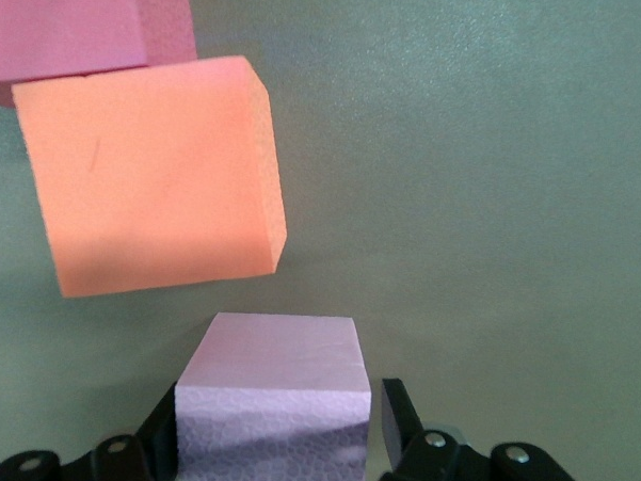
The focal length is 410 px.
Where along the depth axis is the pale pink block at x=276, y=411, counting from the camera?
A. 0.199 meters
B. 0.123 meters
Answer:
B.
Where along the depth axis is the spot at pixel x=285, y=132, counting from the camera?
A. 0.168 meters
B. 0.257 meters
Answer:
A.
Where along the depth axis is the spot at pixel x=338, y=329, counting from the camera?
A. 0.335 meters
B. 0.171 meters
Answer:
B.
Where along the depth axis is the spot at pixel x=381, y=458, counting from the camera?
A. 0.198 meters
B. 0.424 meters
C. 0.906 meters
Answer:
A.
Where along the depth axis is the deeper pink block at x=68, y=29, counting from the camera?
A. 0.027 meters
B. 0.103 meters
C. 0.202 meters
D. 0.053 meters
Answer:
B.
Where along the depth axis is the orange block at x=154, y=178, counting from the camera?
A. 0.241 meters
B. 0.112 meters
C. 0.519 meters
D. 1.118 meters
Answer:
B.
